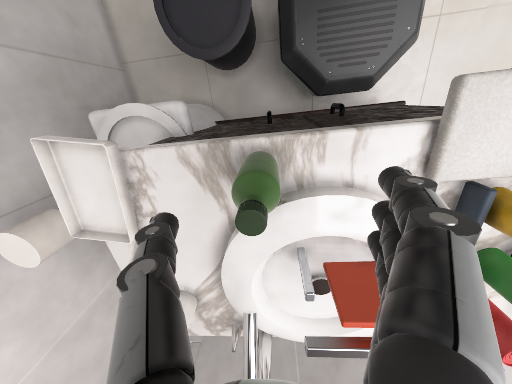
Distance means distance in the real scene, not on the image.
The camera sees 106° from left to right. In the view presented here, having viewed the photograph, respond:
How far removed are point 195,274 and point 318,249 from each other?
31.6 centimetres

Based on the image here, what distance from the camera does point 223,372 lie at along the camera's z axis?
1.090 meters

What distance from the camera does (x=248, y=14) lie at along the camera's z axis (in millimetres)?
620

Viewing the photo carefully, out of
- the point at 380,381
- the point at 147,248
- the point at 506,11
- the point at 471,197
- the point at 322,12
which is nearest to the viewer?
the point at 380,381

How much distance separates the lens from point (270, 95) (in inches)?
41.15

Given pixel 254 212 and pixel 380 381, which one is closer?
pixel 380 381

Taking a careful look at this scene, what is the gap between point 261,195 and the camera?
0.230 metres

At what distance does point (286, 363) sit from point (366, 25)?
5.385 ft

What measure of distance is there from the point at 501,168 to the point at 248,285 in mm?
480

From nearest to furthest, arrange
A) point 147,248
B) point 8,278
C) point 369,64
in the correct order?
point 147,248, point 8,278, point 369,64

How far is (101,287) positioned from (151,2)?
132.4 cm

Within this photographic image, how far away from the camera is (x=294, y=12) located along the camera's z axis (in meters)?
0.701

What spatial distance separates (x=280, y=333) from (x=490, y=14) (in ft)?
5.028

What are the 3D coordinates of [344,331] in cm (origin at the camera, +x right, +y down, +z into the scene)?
(21.0, 33.0, 45.7)

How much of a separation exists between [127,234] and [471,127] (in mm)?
668

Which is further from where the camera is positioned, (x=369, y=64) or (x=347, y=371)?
(x=347, y=371)

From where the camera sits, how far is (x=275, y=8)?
2.924 ft

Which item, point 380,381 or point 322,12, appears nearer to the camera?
point 380,381

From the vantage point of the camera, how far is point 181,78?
1.042m

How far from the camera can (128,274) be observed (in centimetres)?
8.3

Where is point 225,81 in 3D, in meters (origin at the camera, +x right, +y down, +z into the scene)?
(-0.163, -0.591, 1.032)

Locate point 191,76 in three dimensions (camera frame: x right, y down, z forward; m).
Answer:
(-0.346, -0.619, 1.034)

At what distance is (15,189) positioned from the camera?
580 mm
